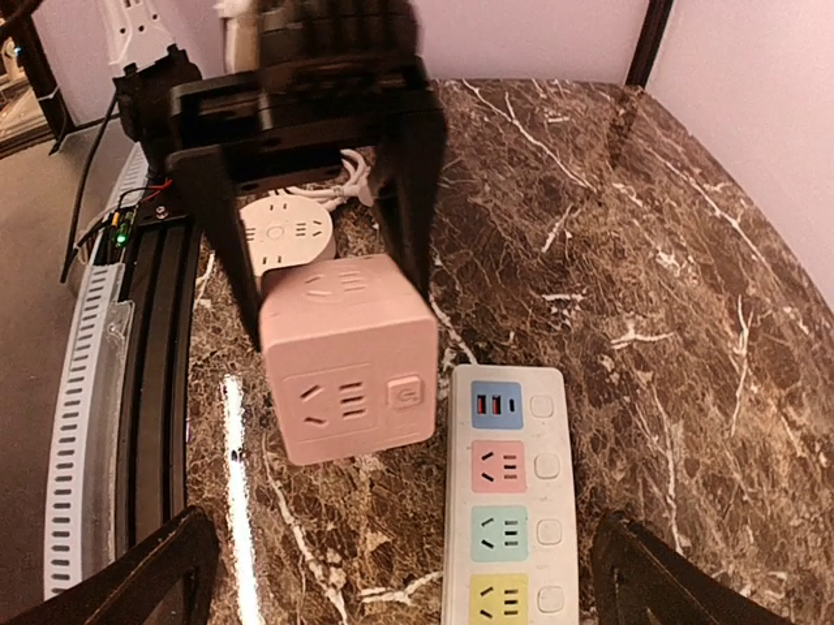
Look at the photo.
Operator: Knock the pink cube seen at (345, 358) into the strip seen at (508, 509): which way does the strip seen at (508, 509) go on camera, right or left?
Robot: right
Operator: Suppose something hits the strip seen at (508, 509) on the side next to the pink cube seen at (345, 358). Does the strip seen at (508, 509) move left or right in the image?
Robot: right
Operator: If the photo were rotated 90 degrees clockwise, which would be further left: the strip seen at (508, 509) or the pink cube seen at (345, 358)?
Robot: the strip
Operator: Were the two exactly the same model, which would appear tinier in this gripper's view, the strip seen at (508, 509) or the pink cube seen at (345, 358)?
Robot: the strip
